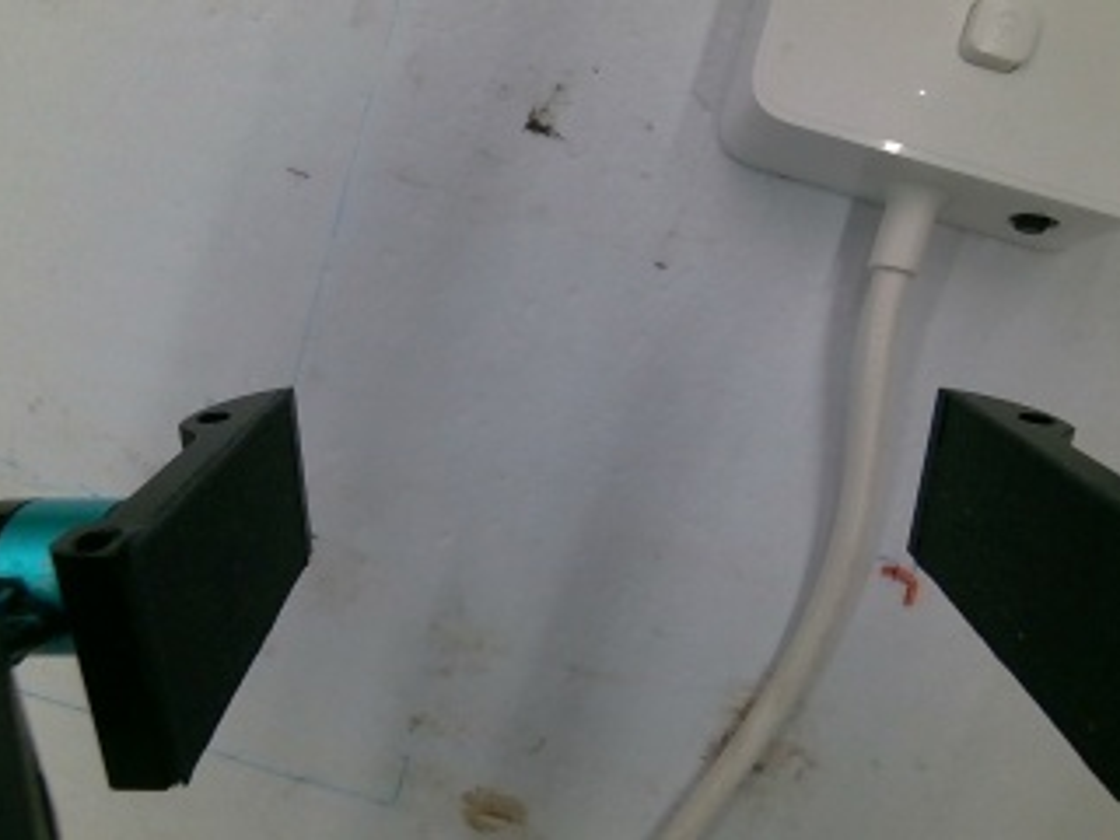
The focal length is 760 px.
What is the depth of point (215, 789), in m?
0.190
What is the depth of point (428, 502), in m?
0.183
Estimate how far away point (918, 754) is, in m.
0.180
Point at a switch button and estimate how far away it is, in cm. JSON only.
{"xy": [1006, 33], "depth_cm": 14.2}
